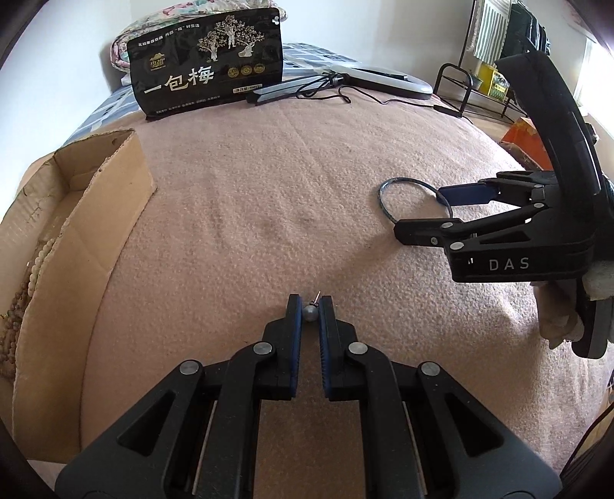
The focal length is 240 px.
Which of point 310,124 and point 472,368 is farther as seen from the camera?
point 310,124

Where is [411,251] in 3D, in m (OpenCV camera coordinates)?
(0.074, 0.007, 0.157)

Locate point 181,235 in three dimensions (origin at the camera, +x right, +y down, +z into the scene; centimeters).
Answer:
(-9.1, -0.5, 15.3)

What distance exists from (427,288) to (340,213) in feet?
0.271

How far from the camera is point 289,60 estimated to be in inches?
25.01

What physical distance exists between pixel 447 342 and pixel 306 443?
99 mm

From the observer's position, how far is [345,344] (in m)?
0.079

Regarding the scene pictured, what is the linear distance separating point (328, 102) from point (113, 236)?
33.5 centimetres

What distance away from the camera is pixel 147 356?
0.101 m

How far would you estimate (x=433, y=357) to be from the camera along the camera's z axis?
4.40 inches

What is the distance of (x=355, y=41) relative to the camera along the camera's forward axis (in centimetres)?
118.7

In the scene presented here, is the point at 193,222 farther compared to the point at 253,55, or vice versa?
the point at 253,55

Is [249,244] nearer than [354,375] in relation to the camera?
No

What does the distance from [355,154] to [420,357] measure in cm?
19.3

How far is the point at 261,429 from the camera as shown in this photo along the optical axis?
8.7 centimetres

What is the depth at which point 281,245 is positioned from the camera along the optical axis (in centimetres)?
15.3

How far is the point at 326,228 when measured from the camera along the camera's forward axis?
6.48 inches

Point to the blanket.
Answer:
(268, 215)

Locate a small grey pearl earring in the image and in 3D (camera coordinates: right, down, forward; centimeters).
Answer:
[309, 313], at (0.1, 3.7, 12.0)
